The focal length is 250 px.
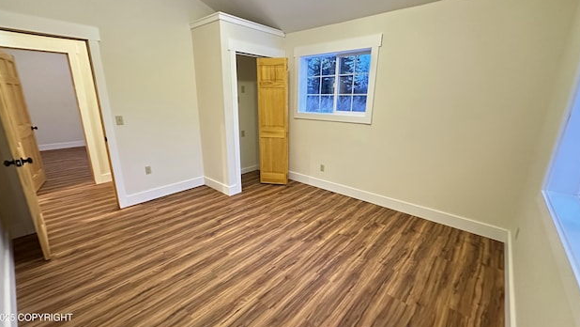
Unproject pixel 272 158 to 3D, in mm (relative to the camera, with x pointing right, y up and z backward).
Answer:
(-290, 86, -4078)

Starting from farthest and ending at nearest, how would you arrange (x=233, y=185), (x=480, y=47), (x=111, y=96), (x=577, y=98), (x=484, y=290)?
1. (x=233, y=185)
2. (x=111, y=96)
3. (x=480, y=47)
4. (x=484, y=290)
5. (x=577, y=98)

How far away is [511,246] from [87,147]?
5.73 meters

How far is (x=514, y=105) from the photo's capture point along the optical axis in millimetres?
2324

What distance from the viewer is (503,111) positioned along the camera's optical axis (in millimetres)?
2382

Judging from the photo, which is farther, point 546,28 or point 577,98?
point 546,28

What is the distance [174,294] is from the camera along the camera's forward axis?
185 centimetres

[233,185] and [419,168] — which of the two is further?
[233,185]

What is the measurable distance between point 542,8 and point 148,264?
4012 mm

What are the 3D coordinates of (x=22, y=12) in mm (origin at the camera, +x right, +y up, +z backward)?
(-2548, 1432, -2300)

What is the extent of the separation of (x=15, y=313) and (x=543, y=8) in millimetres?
4588

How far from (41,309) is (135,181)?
5.97 feet

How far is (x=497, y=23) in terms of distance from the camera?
2.29m

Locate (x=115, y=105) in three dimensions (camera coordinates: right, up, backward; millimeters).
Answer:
(-2140, 709, -2990)

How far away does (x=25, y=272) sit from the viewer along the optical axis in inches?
79.8

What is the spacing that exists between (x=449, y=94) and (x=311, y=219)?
2039mm

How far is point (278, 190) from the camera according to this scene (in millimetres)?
3919

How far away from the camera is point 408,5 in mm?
2691

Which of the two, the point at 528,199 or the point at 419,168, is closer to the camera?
the point at 528,199

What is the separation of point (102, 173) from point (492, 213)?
18.0 feet

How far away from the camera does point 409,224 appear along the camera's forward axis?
293 cm

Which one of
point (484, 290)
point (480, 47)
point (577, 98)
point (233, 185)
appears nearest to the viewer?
point (577, 98)

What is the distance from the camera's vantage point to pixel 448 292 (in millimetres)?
1917
